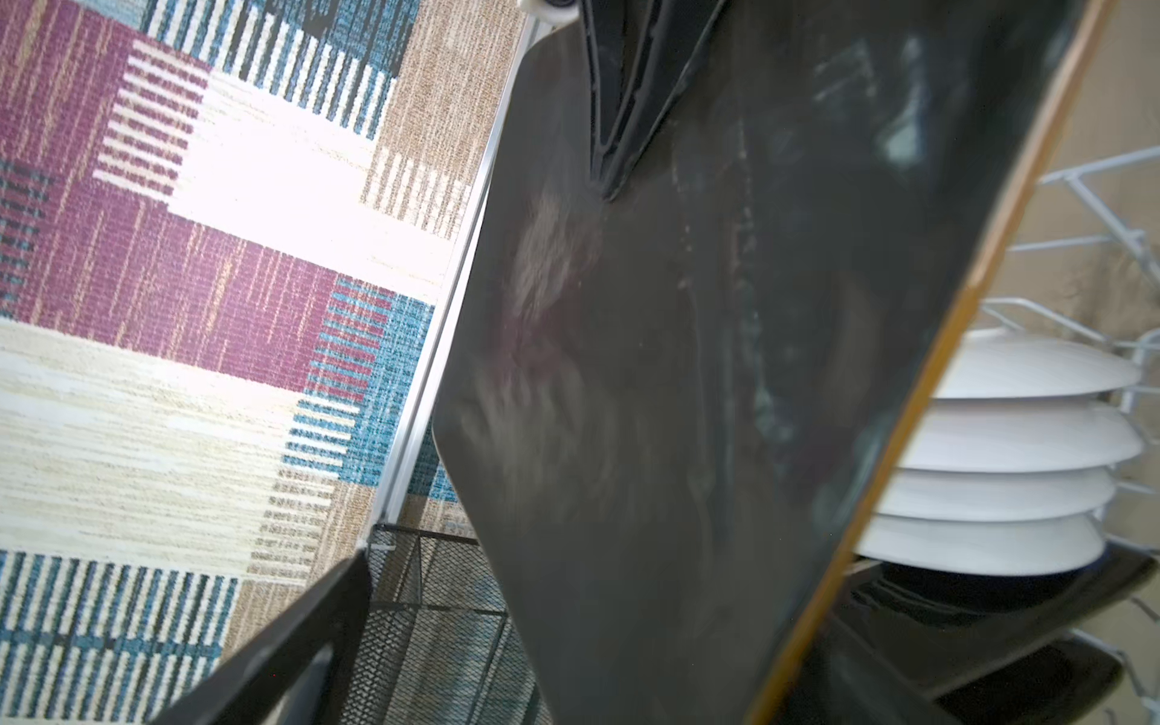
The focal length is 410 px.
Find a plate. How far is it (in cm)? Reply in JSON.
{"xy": [992, 434], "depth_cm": 17.6}
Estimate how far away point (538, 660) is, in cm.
13.5
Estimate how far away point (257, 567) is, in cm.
45.3
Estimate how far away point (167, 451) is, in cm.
41.9
